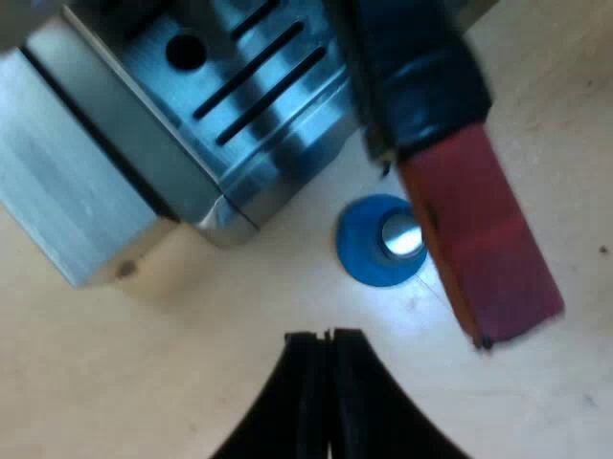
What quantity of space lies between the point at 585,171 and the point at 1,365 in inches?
13.43

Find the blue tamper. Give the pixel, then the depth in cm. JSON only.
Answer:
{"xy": [381, 241], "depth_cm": 25.6}

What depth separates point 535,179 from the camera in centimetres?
32.9

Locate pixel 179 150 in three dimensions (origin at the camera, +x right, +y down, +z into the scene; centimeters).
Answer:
(-6.2, -4.3, 26.9)

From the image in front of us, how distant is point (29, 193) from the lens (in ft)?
0.889

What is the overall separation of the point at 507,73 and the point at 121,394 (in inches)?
11.03

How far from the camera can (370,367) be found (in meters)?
0.097

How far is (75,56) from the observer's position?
27.1cm

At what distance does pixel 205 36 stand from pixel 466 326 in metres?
0.197

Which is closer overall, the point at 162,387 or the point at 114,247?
the point at 114,247

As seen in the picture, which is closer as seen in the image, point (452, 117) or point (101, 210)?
point (452, 117)

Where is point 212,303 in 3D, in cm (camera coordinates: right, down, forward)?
(-5.7, 3.3, 32.3)

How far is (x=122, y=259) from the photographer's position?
11.55 inches

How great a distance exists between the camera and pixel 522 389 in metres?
0.324

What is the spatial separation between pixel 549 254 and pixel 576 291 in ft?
0.082

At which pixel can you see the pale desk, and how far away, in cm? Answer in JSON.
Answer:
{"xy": [144, 382], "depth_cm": 32.1}

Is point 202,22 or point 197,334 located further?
point 197,334

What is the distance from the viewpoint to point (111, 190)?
272 millimetres

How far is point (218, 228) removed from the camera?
0.905 ft
